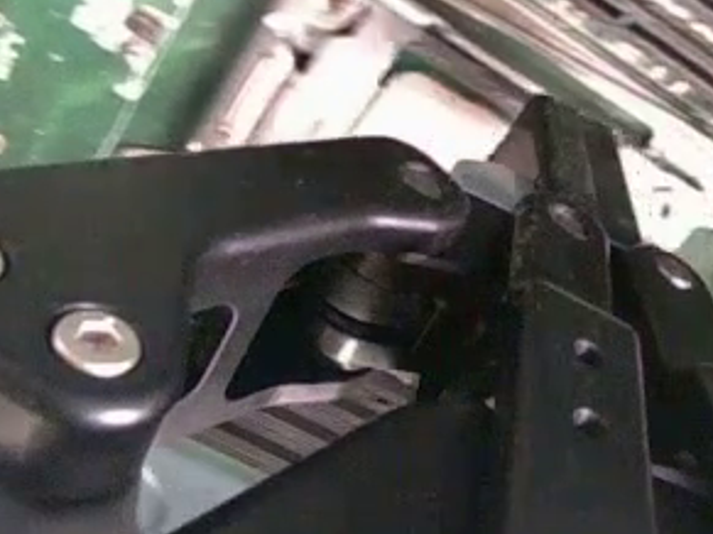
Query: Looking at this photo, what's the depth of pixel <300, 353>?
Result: 111 millimetres
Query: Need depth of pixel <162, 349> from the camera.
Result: 77 millimetres
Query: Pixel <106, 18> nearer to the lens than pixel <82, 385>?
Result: No
